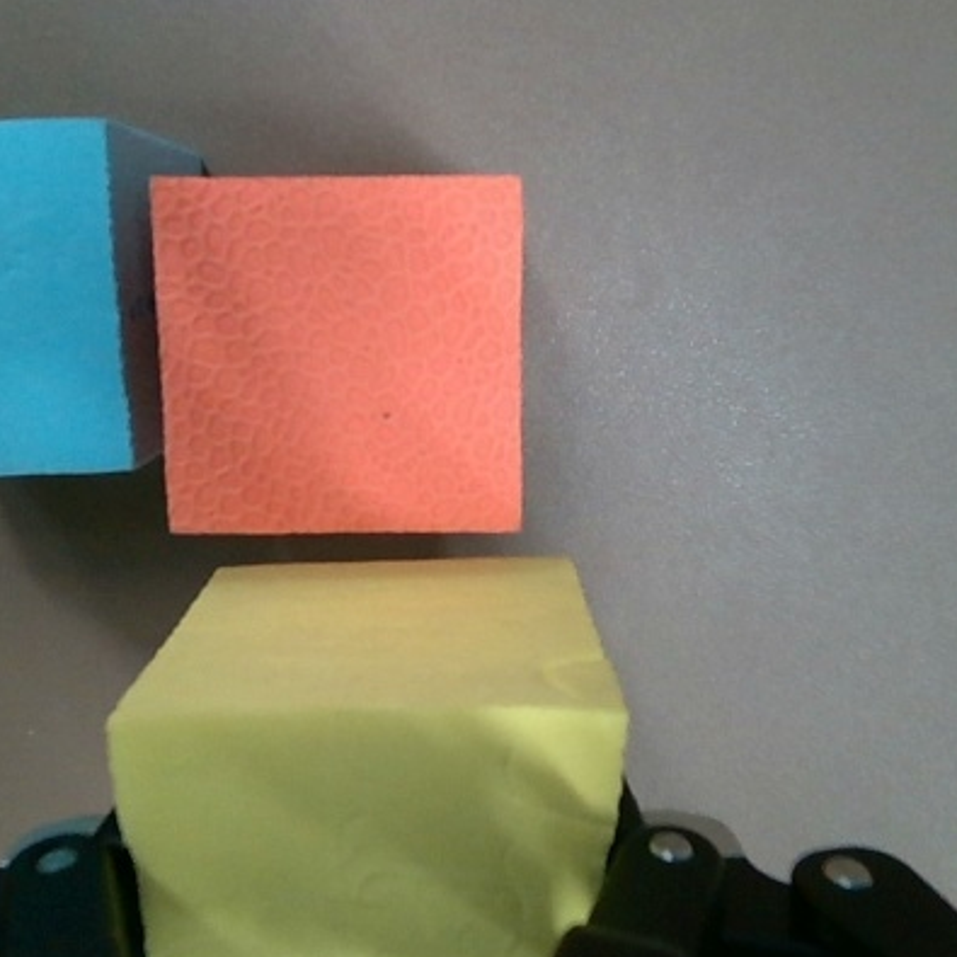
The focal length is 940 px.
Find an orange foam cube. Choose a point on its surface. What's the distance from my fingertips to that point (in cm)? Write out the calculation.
Where the fingertips would meet: at (389, 752), depth ≈ 16.4 cm
Orange foam cube: at (340, 311), depth ≈ 15.0 cm
Ahead = object depth - fingertip depth = 15.0 - 16.4 = -1.4 cm
Right of the fingertips ≈ -0.7 cm
Down from the fingertips ≈ -7.6 cm
Total distance = √(ahead² + right² + down²) = √((-1.4)² + (-0.7)² + (-7.6)²) = 7.8 cm
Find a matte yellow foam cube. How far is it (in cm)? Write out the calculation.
Position in the image: (367, 757)
Opposite edges: (112, 774), (621, 774)
Apparent size = 621 - 112 = 509 px
Actual size ≈ 6.2 cm
Distance from the camera = focal length · actual size / apparent size = 940 · 6.2 / 509 = 11.4 cm
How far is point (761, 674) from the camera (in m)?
0.225
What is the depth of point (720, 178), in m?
0.206
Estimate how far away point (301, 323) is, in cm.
15.0
